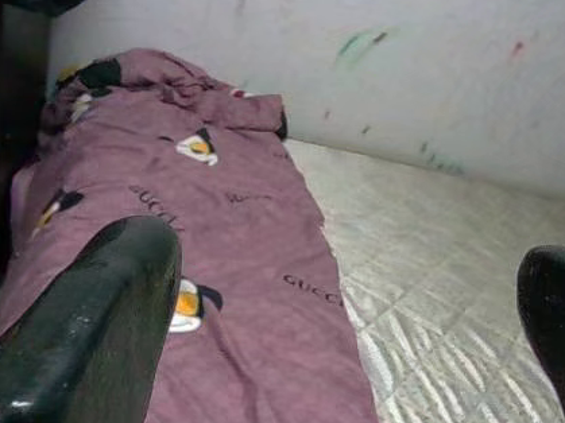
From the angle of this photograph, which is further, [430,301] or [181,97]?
[181,97]

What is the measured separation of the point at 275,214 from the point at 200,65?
1.772 feet

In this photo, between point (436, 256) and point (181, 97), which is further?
point (181, 97)

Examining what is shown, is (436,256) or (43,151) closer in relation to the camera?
(436,256)

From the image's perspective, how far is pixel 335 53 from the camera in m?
1.373

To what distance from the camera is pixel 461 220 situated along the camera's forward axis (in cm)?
128.9

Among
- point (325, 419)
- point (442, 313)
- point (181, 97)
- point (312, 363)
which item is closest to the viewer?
point (325, 419)

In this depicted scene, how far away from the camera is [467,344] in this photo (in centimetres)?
84.3

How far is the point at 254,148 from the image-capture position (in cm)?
119.3

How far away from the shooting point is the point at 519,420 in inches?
28.30

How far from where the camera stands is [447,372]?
2.517 feet

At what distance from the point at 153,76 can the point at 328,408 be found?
34.87 inches

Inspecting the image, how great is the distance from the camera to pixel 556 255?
8.9 cm

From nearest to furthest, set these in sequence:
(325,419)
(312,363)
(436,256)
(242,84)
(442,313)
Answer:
(325,419) < (312,363) < (442,313) < (436,256) < (242,84)

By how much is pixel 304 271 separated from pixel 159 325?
0.774 meters

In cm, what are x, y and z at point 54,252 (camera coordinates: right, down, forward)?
(-30.7, 5.6, 75.8)

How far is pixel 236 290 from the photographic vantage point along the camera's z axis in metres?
0.770

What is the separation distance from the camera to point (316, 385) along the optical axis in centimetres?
64.4

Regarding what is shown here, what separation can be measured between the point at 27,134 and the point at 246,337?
0.772m

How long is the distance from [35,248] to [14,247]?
35.5 cm

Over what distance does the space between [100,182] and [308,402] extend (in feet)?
1.679

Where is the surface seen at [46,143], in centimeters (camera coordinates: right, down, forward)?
(-52.7, -15.2, 125.8)

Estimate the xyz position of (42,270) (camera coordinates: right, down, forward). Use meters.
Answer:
(-0.310, 0.076, 0.727)
